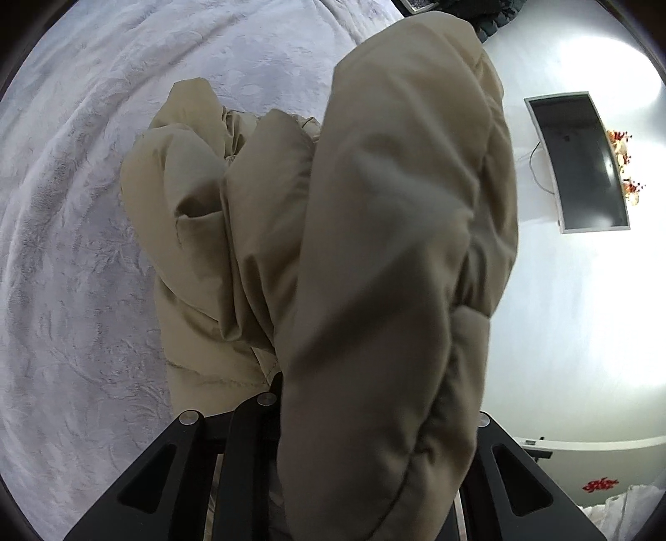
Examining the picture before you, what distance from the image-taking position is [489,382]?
1.36m

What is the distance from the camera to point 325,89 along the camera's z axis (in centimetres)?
35.4

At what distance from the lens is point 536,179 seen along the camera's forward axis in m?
0.96

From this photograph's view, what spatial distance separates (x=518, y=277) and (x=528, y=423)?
100.7cm

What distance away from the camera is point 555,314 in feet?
3.34

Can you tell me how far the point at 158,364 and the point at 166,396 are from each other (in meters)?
0.04

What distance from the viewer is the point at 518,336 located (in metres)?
1.19

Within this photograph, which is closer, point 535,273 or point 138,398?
point 138,398

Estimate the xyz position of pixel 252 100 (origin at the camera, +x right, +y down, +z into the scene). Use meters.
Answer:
(-0.112, -0.247, 0.270)

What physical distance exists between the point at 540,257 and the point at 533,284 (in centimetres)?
15.4

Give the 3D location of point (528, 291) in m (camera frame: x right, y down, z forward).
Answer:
(1.060, 0.038, 1.119)

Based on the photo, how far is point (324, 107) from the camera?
350 millimetres

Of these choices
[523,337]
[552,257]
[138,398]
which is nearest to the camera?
[138,398]

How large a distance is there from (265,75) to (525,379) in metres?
1.79

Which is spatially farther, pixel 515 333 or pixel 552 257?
pixel 515 333

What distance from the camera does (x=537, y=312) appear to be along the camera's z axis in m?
1.10

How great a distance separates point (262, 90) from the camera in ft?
0.91
